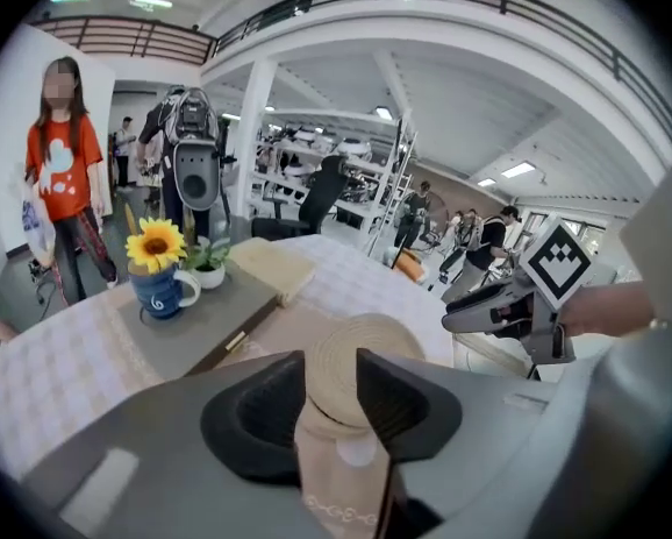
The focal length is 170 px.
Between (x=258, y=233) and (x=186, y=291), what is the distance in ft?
3.67

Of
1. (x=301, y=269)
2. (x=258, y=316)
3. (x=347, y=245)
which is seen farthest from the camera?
(x=347, y=245)

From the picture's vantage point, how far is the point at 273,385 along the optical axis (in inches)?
2.67

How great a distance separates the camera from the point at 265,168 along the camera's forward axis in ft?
6.85

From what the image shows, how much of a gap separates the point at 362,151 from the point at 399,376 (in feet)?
6.26

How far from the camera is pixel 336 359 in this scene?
0.820ft

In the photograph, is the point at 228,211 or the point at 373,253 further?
the point at 373,253

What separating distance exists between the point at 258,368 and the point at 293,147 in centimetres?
218.7

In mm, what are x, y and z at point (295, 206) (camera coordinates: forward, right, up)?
(2696, -644, 1014)

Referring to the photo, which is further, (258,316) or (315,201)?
(315,201)

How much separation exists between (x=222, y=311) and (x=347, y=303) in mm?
289

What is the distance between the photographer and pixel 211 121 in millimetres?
819

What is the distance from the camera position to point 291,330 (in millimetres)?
333

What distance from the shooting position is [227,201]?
7.163 ft

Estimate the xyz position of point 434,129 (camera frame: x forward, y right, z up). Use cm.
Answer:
(284.0, 209.6, 292.0)

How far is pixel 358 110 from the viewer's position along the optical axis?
10.450 feet

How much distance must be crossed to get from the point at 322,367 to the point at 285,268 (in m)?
0.26

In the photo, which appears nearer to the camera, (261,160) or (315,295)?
(315,295)

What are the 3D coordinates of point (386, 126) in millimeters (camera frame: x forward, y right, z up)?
(1271, 459, 1266)

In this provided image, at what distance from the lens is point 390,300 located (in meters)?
0.51

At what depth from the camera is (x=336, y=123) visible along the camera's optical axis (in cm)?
170.9

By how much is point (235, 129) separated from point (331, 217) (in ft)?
16.64

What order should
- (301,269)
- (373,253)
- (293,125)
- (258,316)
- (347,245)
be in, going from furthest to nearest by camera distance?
1. (373,253)
2. (293,125)
3. (347,245)
4. (301,269)
5. (258,316)
